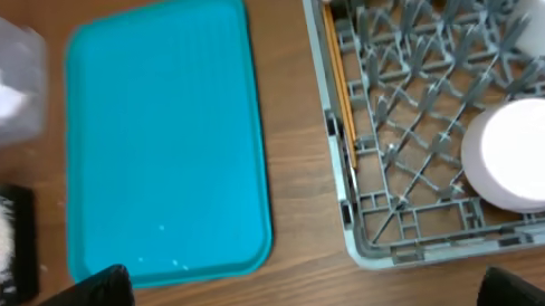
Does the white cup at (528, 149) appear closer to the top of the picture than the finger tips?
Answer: Yes.
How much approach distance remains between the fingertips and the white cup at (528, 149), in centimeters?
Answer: 23.7 cm.
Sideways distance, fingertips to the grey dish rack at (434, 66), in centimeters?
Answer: Right by 15.9 cm.
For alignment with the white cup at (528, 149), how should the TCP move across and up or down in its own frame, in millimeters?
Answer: Right by 209 mm / down by 66 mm.
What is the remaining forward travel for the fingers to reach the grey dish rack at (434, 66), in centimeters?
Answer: 37.9 cm.
